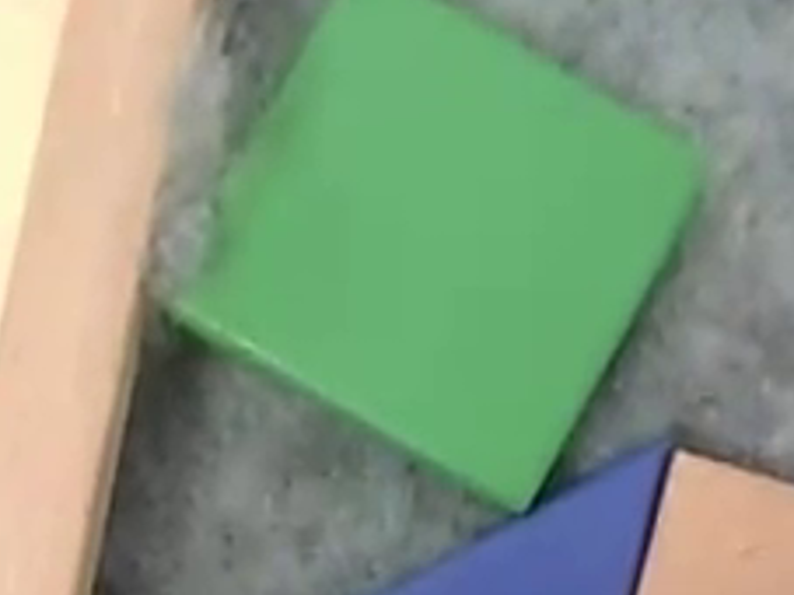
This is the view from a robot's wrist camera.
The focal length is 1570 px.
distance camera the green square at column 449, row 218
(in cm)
13.7 centimeters
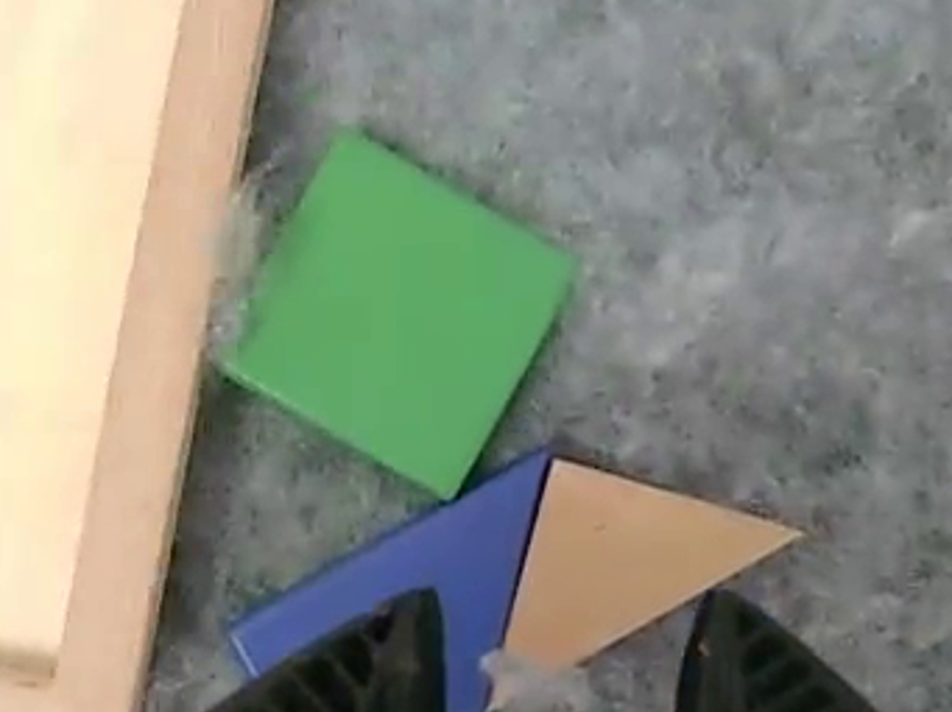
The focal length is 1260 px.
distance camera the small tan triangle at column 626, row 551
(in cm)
16.6 centimeters
